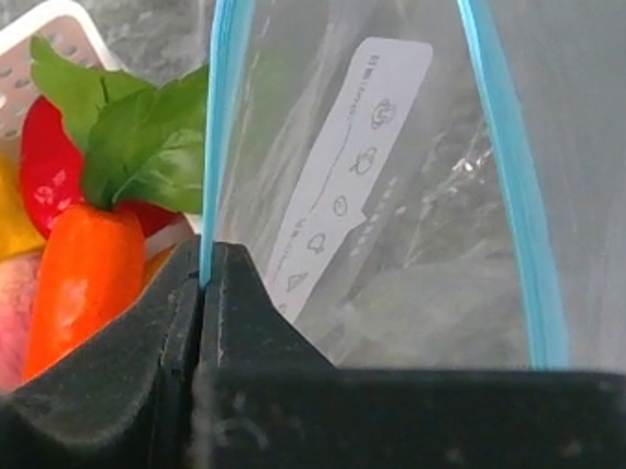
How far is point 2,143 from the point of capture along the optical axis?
0.41 metres

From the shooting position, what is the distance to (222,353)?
0.298 ft

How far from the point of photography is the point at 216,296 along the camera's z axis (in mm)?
112

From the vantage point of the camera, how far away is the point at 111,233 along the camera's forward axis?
323mm

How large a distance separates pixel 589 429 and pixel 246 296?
8.0cm

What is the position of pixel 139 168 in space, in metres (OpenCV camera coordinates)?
(-0.072, -0.027, 0.326)

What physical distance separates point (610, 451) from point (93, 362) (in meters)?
0.07

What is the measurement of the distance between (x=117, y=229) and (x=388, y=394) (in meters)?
0.30

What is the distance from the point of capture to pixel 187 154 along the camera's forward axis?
323 millimetres

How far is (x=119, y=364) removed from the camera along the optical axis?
8.8 cm

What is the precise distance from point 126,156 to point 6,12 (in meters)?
0.20

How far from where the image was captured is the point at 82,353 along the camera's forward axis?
0.09 metres

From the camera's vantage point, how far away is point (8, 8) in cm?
45.9

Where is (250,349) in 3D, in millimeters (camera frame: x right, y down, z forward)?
(-7, 13, 93)

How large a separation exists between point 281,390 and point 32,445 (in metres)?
0.01

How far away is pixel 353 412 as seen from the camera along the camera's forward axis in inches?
1.35

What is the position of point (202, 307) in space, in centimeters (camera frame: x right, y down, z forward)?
(-1.5, 1.0, 11.0)
